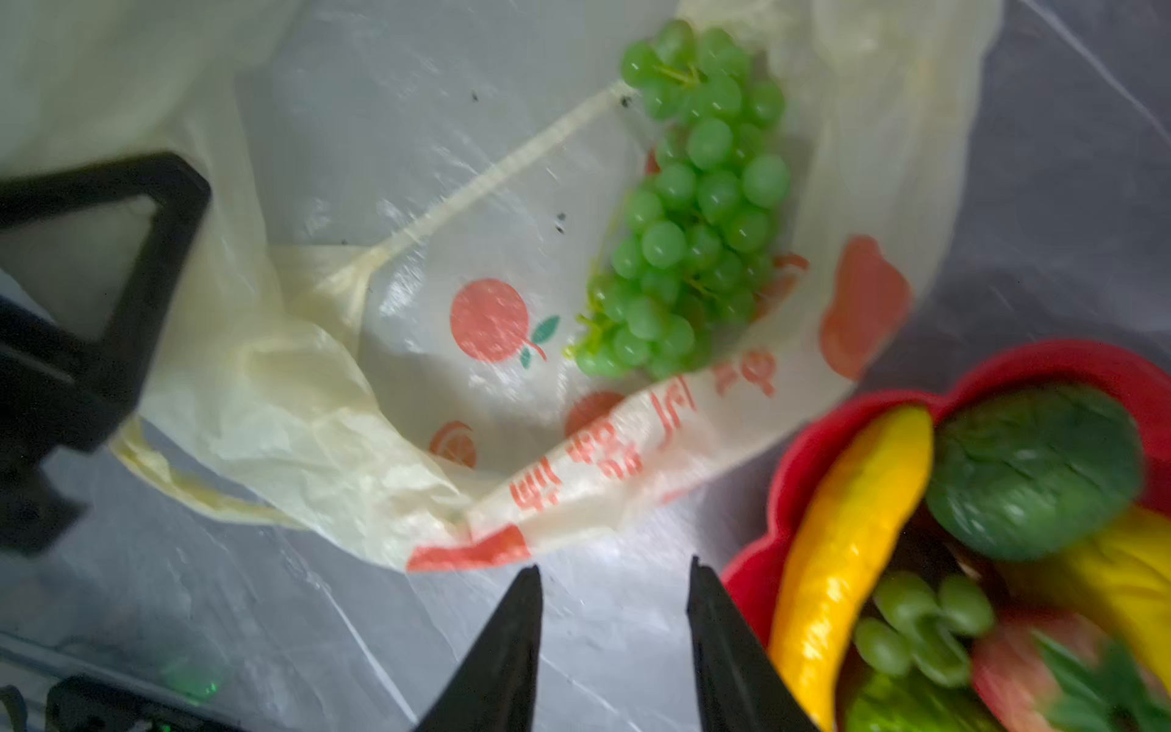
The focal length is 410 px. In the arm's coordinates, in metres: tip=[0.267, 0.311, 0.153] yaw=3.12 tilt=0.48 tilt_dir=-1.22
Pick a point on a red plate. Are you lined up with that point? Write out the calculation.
Red plate: pixel (1087, 362)
Spot straight below the gripper: (640, 481)
Gap right in the picture ~ 0.171 m
Gap up in the picture ~ 0.046 m
Picture right, in the arm's axes = (cos(yaw), sin(yaw)) = (cos(3.12), sin(3.12)) = (-1.000, 0.022)
Picture up, in the arm's axes = (-sin(yaw), cos(yaw)) = (-0.022, -1.000)
Move = gap right * picture right + gap up * picture up = 0.171 * (-1.000, 0.022) + 0.046 * (-0.022, -1.000) = (-0.172, -0.042) m
Goal = tip + move = (0.267, 0.311) + (-0.172, -0.042) = (0.095, 0.269) m
Distance to move = sqrt((-0.172)**2 + (-0.042)**2) = 0.177 m
Lined up (within 0.02 m)? 0.177 >= 0.02, so no
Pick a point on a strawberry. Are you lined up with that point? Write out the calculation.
Strawberry: pixel (1055, 677)
Spot straight below the gripper: (640, 481)
Gap right in the picture ~ 0.136 m
Gap up in the picture ~ -0.049 m
Picture right, in the arm's axes = (cos(yaw), sin(yaw)) = (cos(3.12), sin(3.12)) = (-1.000, 0.022)
Picture up, in the arm's axes = (-sin(yaw), cos(yaw)) = (-0.022, -1.000)
Move = gap right * picture right + gap up * picture up = 0.136 * (-1.000, 0.022) + (-0.049) * (-0.022, -1.000) = (-0.135, 0.052) m
Goal = tip + move = (0.267, 0.311) + (-0.135, 0.052) = (0.132, 0.363) m
Distance to move = sqrt((-0.135)**2 + 0.052**2) = 0.145 m
Lined up (within 0.02 m)? 0.145 >= 0.02, so no
